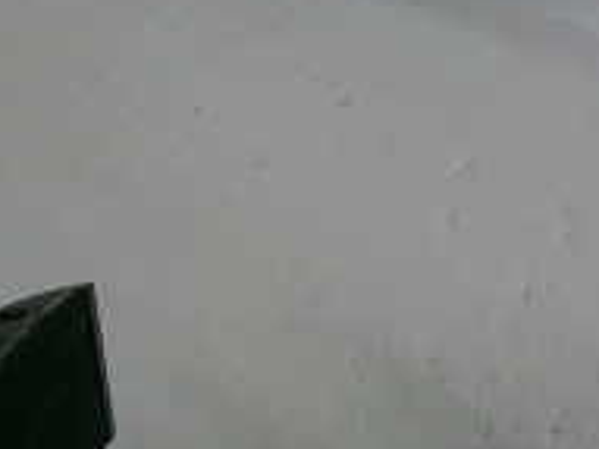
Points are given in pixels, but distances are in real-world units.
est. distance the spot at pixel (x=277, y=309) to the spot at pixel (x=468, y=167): 2.5 inches
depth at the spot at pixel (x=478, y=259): 6.2 inches
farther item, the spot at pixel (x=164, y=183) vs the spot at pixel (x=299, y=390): The spot at pixel (x=164, y=183)
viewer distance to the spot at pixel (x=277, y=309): 6.2 inches
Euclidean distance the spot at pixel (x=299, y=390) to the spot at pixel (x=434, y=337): 1.2 inches
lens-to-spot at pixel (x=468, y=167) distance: 7.0 inches
